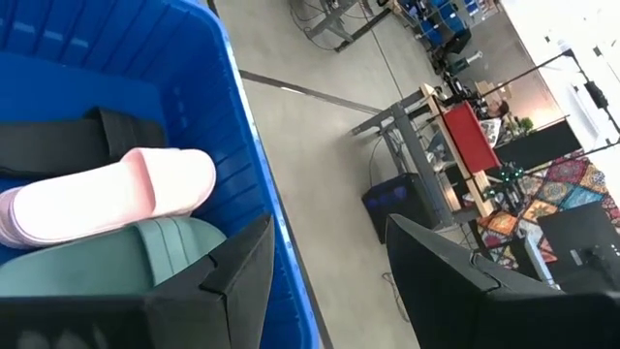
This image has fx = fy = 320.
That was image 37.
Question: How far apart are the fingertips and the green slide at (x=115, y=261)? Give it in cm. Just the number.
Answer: 34.0

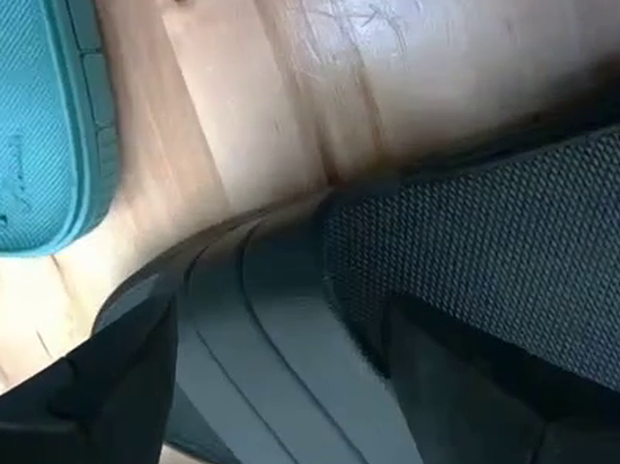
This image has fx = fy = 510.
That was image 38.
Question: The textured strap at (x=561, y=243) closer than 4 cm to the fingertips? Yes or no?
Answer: no

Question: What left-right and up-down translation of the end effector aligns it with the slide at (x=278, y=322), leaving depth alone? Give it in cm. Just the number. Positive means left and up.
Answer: 0.2, -0.7

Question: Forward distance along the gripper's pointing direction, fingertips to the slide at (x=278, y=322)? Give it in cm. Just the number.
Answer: 0.7

